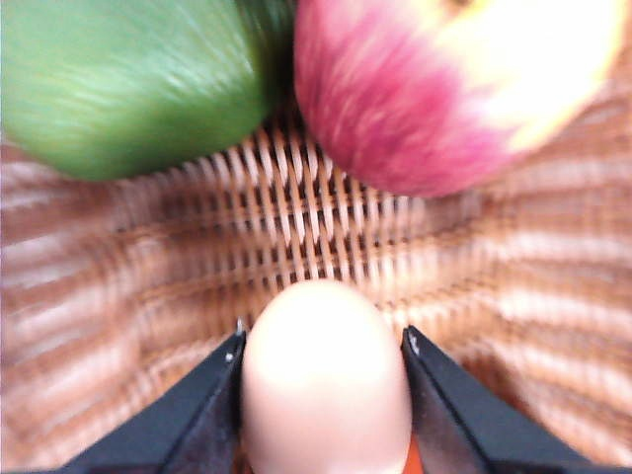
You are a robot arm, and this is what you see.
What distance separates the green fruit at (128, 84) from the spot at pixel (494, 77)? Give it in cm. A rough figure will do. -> roughly 8 cm
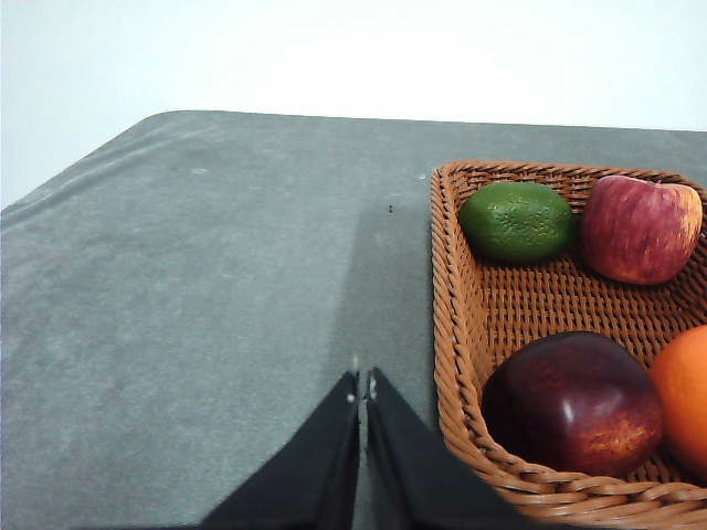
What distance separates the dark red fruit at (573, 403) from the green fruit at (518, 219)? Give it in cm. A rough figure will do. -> roughly 17 cm
